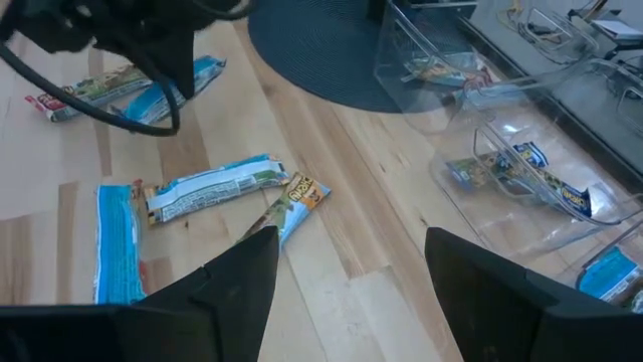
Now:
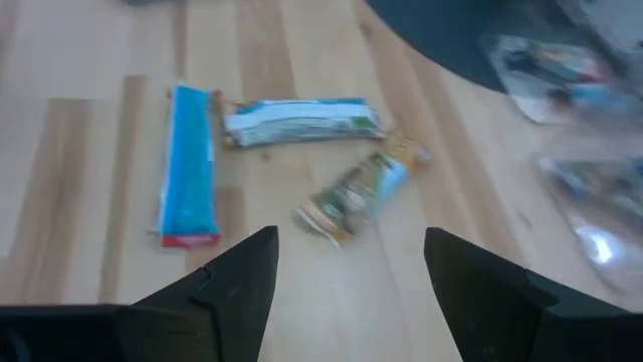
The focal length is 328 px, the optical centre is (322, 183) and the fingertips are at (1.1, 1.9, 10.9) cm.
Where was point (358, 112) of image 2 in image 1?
[262, 167]
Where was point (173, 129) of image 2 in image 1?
[100, 221]
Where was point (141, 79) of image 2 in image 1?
[73, 185]
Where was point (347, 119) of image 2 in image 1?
[252, 176]
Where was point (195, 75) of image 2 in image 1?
[120, 172]
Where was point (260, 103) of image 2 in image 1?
[175, 181]
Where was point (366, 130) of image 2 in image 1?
[270, 181]
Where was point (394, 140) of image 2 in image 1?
[294, 183]
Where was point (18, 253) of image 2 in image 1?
out of view
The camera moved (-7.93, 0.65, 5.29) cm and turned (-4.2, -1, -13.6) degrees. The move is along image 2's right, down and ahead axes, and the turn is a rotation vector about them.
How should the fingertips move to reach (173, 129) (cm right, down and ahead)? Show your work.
In image 1: (100, 221)
Lens distortion: small
Corrected for the turn = (100, 221) rotated by (4.2, 1, 13.6) degrees = (108, 145)
Parallax in x = 108 - 173 = -65 px
Pixels from centre = 108 - 322 = -214 px
Depth = (focal length · move right - pixels from centre · move ahead) / parallax = (328 · (-7.93) - (-214) · 5.29) / (-65) = (-2601.04 - (-1132.06)) / (-65) = -1468.98 / (-65) = 22.6 cm
Right of the camera = (x - centre x) · depth / focal length = (173 - 322) · 22.6 / 328 = -10.3 cm
Down from the camera = (y - centre y) · depth / focal length = (129 - 183) · 22.6 / 328 = -3.7 cm
From the fingertips = (right, down, depth) - fingertips = (-10.3, -3.7, 22.6) - (1.1, 1.9, 10.9) = (-11.4, -5.6, 11.7) cm
Is that point where the fingertips would close? no
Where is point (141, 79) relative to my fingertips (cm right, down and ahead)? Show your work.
In image 1: (73, 185)
Lens distortion: small
Corrected for the turn = (73, 185) rotated by (4.2, 1, 13.6) degrees = (89, 103)
Parallax in x = 89 - 141 = -52 px
Pixels from centre = 89 - 322 = -233 px
Depth = (focal length · move right - pixels from centre · move ahead) / parallax = (328 · (-7.93) - (-233) · 5.29) / (-52) = (-2601.04 - (-1232.57)) / (-52) = -1368.47 / (-52) = 26.3 cm
Right of the camera ≈ -14.7 cm
Down from the camera ≈ -8.4 cm
From the fingertips = (right, down, depth) - fingertips = (-14.7, -8.4, 26.3) - (1.1, 1.9, 10.9) = (-15.8, -10.3, 15.4) cm
Is that point where the fingertips would close? no
